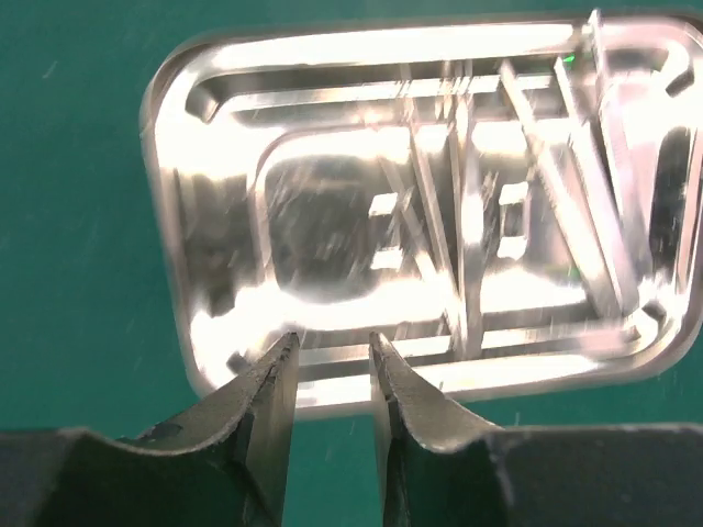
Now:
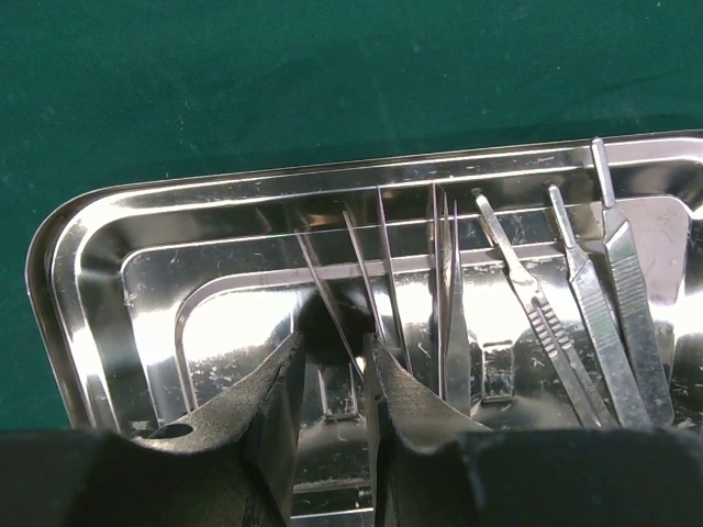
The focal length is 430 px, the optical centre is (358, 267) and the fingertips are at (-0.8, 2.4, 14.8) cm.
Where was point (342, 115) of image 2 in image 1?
out of view
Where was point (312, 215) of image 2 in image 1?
[368, 77]
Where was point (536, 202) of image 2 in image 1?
[546, 71]
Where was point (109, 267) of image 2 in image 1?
[205, 115]
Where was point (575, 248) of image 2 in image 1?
[574, 114]
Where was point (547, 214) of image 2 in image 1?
[554, 82]
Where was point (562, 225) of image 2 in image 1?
[564, 93]
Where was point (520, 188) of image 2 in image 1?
[534, 56]
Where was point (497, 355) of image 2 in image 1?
[512, 206]
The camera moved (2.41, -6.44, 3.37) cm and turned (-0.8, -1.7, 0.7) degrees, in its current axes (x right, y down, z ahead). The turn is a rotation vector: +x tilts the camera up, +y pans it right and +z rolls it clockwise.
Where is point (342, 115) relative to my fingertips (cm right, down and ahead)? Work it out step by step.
Same point in image 1: out of view, so can't triangulate
Depth by eye ≈ 13.4 cm
Right of the camera = (x - centre x) × depth / focal length = (342 - 358) × 13.4 / 430 = -0.5 cm
Down from the camera = (y - centre y) × depth / focal length = (115 - 267) × 13.4 / 430 = -4.7 cm
Offset = (right, down, depth) - fingertips = (-0.5, -4.7, 13.4) - (-0.8, 2.4, 14.8) = (0.3, -7.1, -1.4) cm
Is that point where the fingertips would close? no
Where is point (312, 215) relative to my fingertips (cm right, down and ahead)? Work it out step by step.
Same point in image 1: (368, 77)
Lens distortion: small
Corrected for the turn = (368, 77) rotated by (0.8, 1.7, -0.7) degrees = (379, 69)
Parallax in y = 69 - 215 = -146 px
Pixels from centre = 69 - 267 = -198 px
Depth = (focal length × move down - pixels from centre × move ahead) / parallax = (430 × (-6.44) - (-198) × 3.37) / (-146) = (-2769.2 - (-667.26)) / (-146) = -2101.94 / (-146) = 14.4 cm
Right of the camera = (x - centre x) × depth / focal length = (312 - 358) × 14.4 / 430 = -1.5 cm
Down from the camera = (y - centre y) × depth / focal length = (215 - 267) × 14.4 / 430 = -1.7 cm
Offset = (right, down, depth) - fingertips = (-1.5, -1.7, 14.4) - (-0.8, 2.4, 14.8) = (-0.7, -4.1, -0.4) cm
Is that point where the fingertips would close? no
